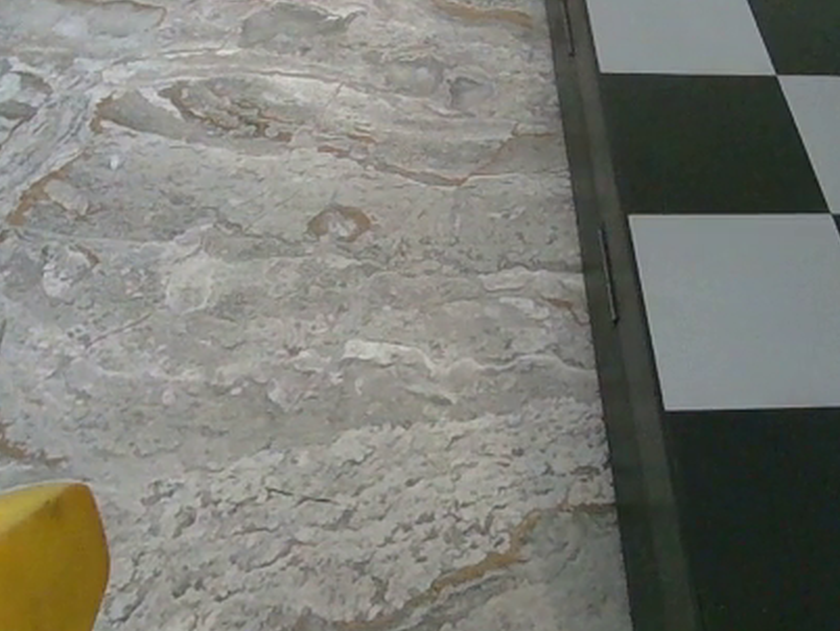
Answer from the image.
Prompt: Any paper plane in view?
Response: nope

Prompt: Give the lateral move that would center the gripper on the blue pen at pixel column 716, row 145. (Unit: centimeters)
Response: blue pen not found

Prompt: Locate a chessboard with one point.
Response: column 830, row 86

